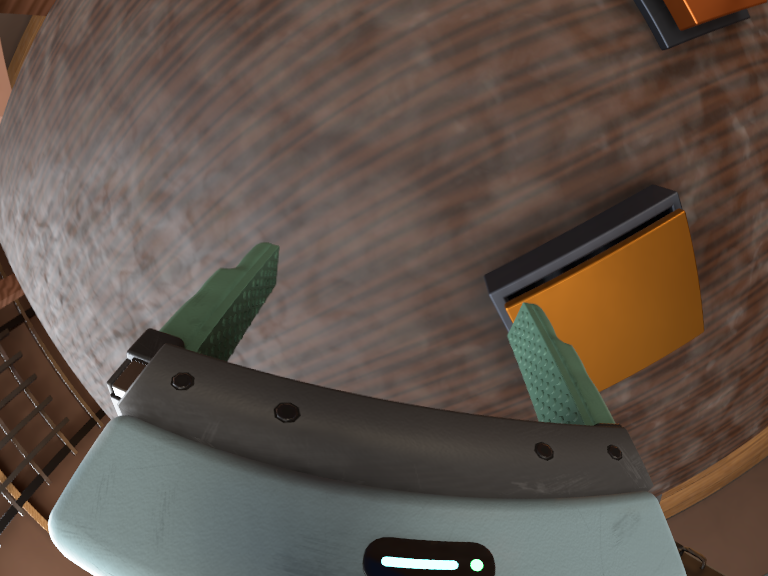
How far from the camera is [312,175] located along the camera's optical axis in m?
0.27

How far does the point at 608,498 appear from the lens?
0.05m

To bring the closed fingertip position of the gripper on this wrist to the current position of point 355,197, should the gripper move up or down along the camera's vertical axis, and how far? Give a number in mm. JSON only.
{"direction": "up", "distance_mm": 73}

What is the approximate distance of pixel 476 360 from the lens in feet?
1.02

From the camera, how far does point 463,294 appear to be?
0.939ft

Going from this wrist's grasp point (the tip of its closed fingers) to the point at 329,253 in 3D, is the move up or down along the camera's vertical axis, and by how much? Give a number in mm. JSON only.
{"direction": "up", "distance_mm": 31}

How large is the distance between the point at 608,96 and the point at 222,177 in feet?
1.07

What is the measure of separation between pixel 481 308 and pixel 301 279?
6.23 inches

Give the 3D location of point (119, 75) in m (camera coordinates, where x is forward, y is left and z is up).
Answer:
(0.243, 0.276, 0.222)

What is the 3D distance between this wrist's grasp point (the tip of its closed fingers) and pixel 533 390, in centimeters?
6.9

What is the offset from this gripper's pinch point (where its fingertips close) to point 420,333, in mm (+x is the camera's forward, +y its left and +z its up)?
(155, -25, -38)

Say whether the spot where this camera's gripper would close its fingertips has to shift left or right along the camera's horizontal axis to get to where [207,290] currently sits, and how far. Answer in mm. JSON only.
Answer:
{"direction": "left", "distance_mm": 64}

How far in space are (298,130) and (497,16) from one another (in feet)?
0.58

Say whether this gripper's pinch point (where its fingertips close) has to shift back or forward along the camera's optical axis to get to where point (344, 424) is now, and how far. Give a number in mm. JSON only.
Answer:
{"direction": "back", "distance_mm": 95}

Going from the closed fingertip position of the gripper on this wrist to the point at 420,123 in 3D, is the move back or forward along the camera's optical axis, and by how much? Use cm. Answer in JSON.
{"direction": "forward", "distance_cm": 8.4}

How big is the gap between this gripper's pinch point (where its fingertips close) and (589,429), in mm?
99

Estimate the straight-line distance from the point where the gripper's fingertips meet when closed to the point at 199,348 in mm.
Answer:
91

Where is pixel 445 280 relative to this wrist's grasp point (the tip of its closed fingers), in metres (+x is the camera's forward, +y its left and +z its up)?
(0.131, -0.043, 0.008)

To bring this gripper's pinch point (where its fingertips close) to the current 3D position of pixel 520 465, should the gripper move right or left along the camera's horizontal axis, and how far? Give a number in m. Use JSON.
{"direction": "right", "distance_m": 0.018}

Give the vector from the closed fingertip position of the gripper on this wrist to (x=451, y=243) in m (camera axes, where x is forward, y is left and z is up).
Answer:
(0.118, -0.046, 0.037)
